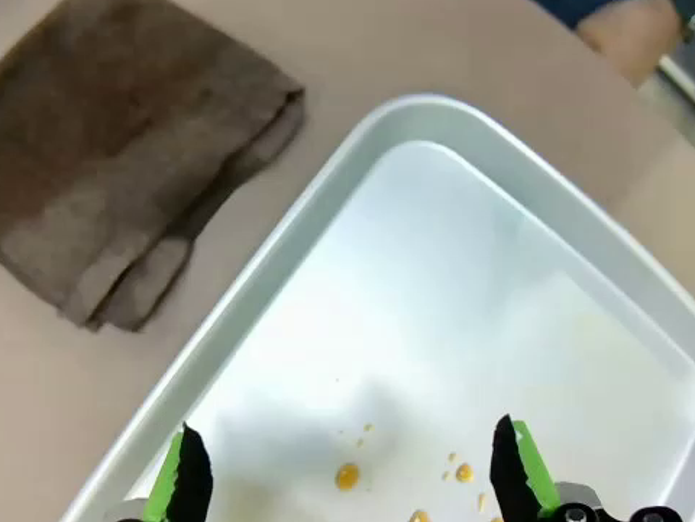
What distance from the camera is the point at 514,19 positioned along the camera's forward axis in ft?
1.027

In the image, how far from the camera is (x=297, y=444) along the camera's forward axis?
9.32 inches

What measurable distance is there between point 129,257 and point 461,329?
0.163 meters

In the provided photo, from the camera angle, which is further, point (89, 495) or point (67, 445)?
point (67, 445)

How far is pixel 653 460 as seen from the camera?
26.6 centimetres

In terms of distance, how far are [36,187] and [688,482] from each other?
407 mm

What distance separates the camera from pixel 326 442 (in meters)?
0.239

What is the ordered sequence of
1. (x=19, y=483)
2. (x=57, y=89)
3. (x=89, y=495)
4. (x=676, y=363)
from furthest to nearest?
(x=676, y=363)
(x=57, y=89)
(x=19, y=483)
(x=89, y=495)

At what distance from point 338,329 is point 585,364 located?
14.0 centimetres

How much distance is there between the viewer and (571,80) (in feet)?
1.018

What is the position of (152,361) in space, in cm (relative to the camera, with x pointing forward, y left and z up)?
(23.5, 9.1, -4.7)

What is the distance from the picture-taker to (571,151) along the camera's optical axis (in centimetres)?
29.8

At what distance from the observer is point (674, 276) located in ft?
0.967

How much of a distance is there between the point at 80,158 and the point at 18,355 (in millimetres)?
103

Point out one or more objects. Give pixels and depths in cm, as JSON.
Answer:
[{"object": "tray", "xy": [488, 254], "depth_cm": 27.2}]

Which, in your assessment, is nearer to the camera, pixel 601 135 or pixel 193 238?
pixel 193 238

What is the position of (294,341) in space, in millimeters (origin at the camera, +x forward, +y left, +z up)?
(246, 25, -38)

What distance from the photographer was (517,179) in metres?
0.274
